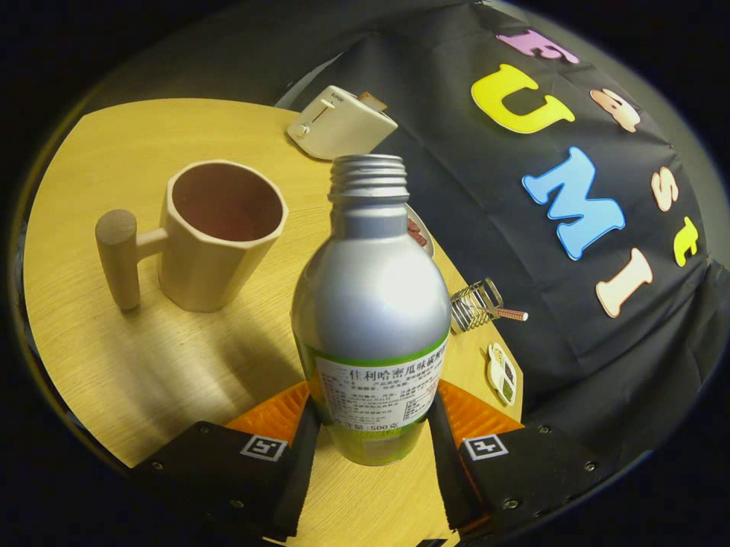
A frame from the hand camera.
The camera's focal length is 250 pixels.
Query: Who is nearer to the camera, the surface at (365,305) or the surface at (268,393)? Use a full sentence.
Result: Comparing the surface at (365,305) and the surface at (268,393), the smaller distance from the camera belongs to the surface at (365,305).
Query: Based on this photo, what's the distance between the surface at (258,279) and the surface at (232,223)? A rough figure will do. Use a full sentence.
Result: Measured in 3D, the distance from the surface at (258,279) to the surface at (232,223) is 0.08 metres.
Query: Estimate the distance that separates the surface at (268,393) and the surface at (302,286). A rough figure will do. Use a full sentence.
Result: The distance separating the surface at (268,393) and the surface at (302,286) is roughly 0.16 metres.
